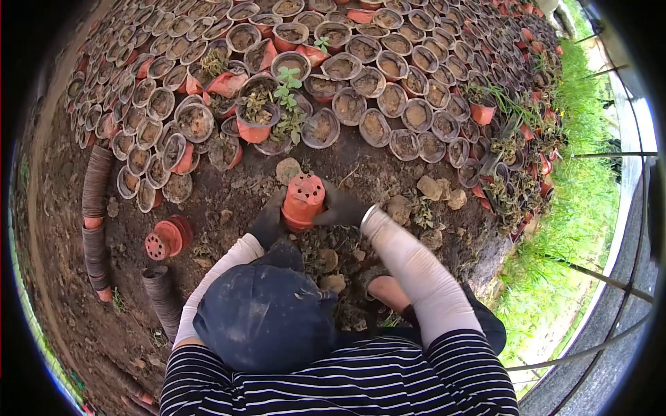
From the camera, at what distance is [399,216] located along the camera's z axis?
55.0 cm

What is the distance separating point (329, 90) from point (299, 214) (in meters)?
0.330

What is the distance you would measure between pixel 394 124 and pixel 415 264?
16.85 inches

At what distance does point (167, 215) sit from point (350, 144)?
1.936ft

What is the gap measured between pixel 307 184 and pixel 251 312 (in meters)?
0.290

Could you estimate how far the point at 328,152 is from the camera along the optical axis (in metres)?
0.569

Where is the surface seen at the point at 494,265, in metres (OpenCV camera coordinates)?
(0.765, 0.249, 0.807)

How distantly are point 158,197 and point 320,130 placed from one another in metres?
0.507

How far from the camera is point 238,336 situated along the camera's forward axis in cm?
15.1

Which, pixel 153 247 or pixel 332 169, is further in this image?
pixel 332 169

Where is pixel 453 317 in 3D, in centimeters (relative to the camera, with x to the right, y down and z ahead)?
(16.8, 14.9, 25.0)

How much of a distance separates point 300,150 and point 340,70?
0.832 feet

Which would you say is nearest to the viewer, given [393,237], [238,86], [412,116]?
[393,237]

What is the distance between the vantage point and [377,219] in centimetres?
39.1

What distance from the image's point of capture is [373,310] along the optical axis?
25.56 inches

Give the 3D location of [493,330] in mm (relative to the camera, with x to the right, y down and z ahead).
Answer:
(345, 256, 322)

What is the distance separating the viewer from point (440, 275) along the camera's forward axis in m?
0.312

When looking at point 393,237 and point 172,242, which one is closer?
point 393,237

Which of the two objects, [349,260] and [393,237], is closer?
[393,237]

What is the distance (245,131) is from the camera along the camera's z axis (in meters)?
0.420

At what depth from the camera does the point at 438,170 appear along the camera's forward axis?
2.079 ft

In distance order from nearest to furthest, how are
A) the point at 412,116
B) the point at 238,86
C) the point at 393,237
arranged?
the point at 393,237 < the point at 238,86 < the point at 412,116

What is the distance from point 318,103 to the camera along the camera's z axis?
0.529 meters
